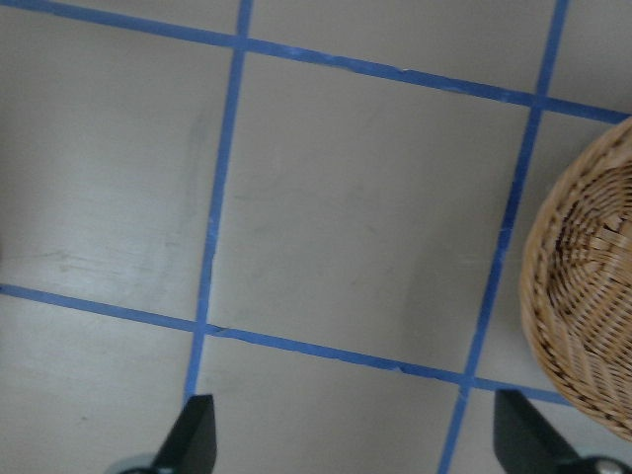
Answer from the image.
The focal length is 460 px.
- Euclidean distance to the basket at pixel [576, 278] from fingertips: 28.4 cm
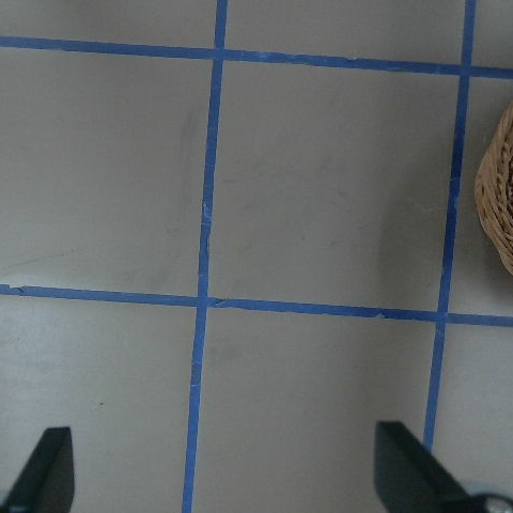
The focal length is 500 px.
- Euclidean distance to the basket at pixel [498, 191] from fingertips: 36.5 cm
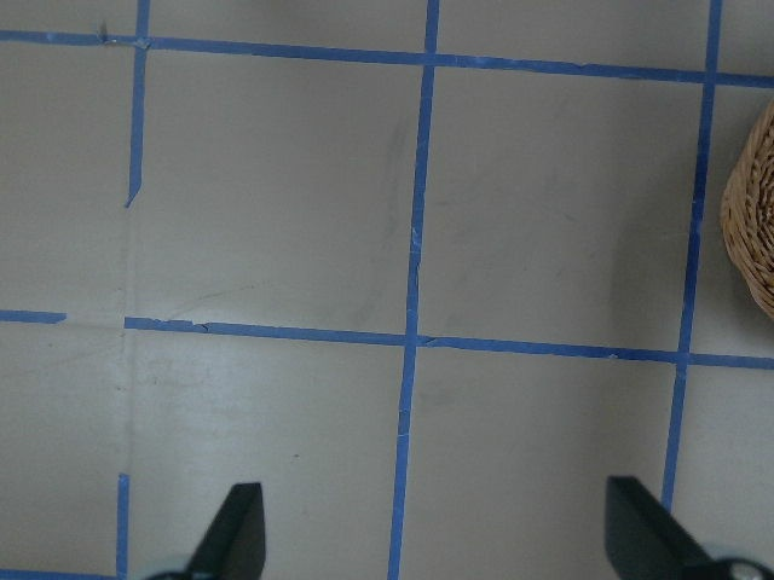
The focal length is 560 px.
- Euclidean distance to the basket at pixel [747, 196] from fingertips: 36.8 cm
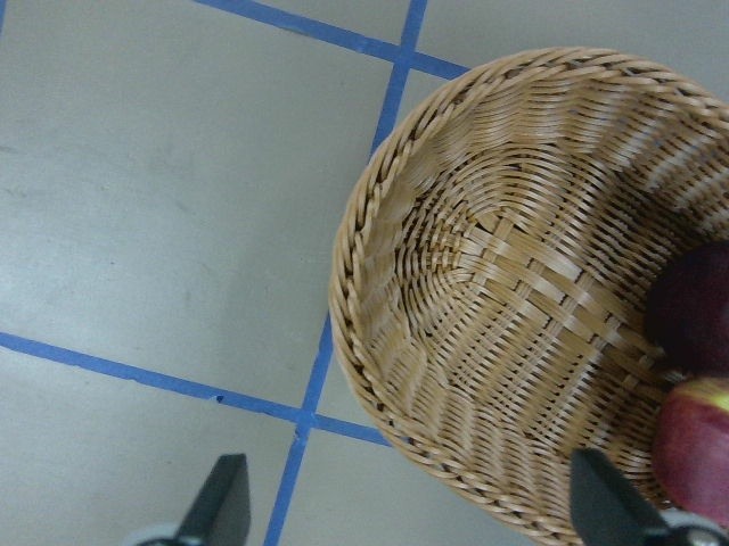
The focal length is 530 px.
- Euclidean distance to the basket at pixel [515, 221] from fingertips: 20.0 cm
